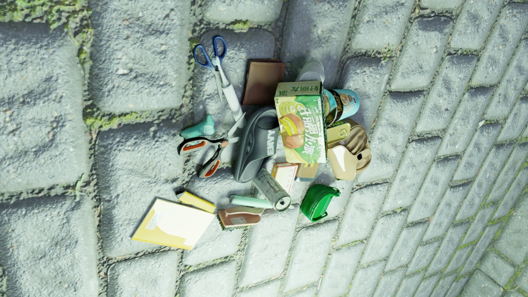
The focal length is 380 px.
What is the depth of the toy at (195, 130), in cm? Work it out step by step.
Opposite edges: (180, 136), (211, 115)
True size across the line of sight ≈ 9.4 cm
Apparent size = sqrt((211 - 180)^2 + (136 - 115)^2) = 37 px
Depth = focal length * true size / apparent size = 380 * 9.4 / 37 = 96.5 cm
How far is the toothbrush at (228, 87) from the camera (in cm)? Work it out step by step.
Opposite edges: (215, 58), (243, 127)
True size across the line of sight ≈ 18.2 cm
Apparent size = sqrt((243 - 215)^2 + (127 - 58)^2) = 74 px
Depth = focal length * true size / apparent size = 380 * 18.2 / 74 = 93.5 cm
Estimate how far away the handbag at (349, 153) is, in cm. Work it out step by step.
Opposite edges: (348, 118), (348, 180)
True size across the line of sight ≈ 20.1 cm
Apparent size = 180 - 118 = 62 px
Depth = focal length * true size / apparent size = 380 * 20.1 / 62 = 123.2 cm
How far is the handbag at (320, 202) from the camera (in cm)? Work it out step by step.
Opposite edges: (332, 186), (310, 221)
True size across the line of sight ≈ 14.1 cm
Apparent size = sqrt((332 - 310)^2 + (221 - 186)^2) = 41 px
Depth = focal length * true size / apparent size = 380 * 14.1 / 41 = 130.7 cm
